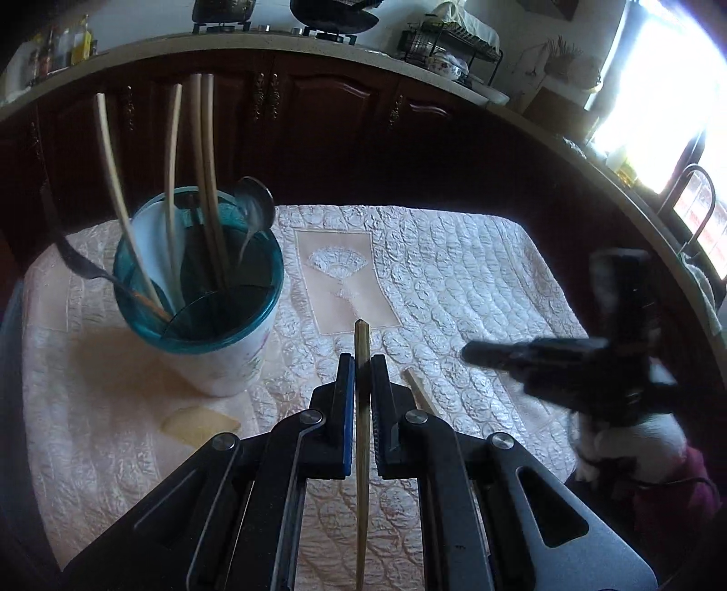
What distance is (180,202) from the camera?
165 millimetres

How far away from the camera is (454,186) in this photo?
1154 millimetres

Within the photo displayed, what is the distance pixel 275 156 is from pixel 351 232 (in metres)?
0.659

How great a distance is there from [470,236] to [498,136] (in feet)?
2.424

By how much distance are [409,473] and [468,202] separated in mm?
1232

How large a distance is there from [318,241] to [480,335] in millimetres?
250

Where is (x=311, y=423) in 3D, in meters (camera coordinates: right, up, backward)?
(-0.014, -0.037, -0.077)

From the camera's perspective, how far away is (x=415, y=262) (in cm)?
38.9

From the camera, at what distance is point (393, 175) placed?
3.520 feet

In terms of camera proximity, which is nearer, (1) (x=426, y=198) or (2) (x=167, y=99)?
(2) (x=167, y=99)

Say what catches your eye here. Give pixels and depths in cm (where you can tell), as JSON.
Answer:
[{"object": "metal spoon", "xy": [259, 204], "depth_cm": 15.9}, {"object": "utensil cup", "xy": [218, 359], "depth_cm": 15.6}, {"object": "quilted tablecloth", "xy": [455, 281], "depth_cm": 40.5}, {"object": "wooden chopstick", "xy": [361, 409]}]

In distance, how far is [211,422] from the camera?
8.17 inches

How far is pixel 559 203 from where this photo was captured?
71.0 centimetres

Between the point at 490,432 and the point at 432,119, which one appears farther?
the point at 432,119

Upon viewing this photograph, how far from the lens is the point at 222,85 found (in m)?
0.551

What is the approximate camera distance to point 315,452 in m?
0.069

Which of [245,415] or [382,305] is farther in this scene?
[382,305]

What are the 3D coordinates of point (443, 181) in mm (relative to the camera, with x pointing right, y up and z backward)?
(392, 541, -1176)
